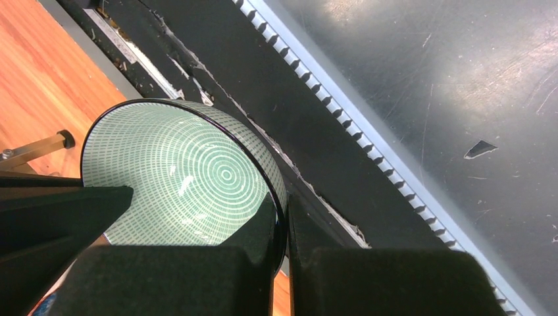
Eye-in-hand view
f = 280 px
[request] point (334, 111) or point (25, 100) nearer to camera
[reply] point (334, 111)
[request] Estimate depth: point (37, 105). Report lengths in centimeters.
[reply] 35.0 cm
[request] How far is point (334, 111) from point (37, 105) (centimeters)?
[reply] 37.9 cm
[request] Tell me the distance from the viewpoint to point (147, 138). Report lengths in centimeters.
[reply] 15.2 cm
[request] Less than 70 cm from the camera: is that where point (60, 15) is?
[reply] yes
